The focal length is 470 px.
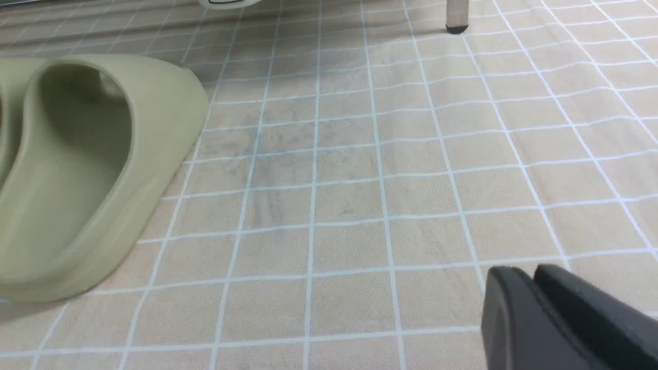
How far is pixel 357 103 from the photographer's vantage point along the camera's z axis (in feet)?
1.420

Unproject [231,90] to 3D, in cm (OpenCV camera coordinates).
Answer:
(-11.2, -10.8, 48.6)

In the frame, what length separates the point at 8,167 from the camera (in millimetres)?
342

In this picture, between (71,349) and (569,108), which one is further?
(569,108)

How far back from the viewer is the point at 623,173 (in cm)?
32.5

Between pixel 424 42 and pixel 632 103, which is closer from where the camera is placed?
pixel 632 103

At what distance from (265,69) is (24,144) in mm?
245

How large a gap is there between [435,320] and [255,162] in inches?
8.00

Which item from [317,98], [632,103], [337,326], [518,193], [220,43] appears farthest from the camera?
[220,43]

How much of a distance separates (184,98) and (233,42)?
8.19 inches

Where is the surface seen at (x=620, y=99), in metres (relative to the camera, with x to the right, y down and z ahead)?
(0.232, -0.077, 0.385)

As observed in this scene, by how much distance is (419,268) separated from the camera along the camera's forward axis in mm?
287

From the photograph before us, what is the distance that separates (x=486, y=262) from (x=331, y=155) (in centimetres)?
15.6

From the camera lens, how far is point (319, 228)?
32.4 centimetres

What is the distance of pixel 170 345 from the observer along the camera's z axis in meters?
0.273

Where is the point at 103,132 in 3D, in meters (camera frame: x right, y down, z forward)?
(-0.196, -0.051, 0.391)

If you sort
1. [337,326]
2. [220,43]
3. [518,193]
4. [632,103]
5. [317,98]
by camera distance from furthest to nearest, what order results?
[220,43]
[317,98]
[632,103]
[518,193]
[337,326]

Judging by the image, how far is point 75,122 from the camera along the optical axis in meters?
0.381

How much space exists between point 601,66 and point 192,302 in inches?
15.67

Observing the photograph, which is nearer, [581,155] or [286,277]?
[286,277]

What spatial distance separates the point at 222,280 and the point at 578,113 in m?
0.306

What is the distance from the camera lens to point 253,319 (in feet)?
0.911

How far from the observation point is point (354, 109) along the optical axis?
426mm
